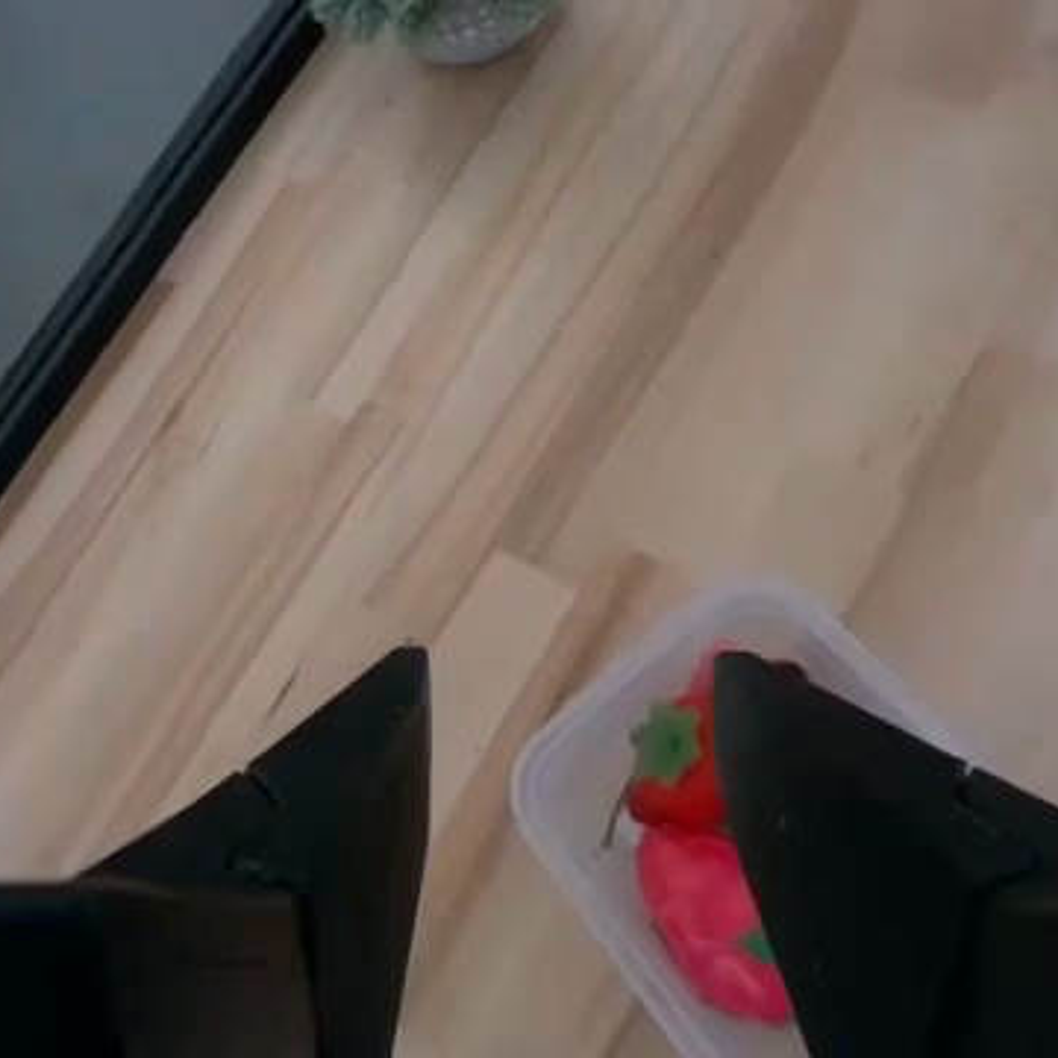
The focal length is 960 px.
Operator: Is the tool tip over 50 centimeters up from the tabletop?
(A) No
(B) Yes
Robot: A
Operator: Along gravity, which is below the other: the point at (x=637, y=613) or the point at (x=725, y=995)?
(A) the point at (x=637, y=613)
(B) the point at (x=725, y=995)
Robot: A
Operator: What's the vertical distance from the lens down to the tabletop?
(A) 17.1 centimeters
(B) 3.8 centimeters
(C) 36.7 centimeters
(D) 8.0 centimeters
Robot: C
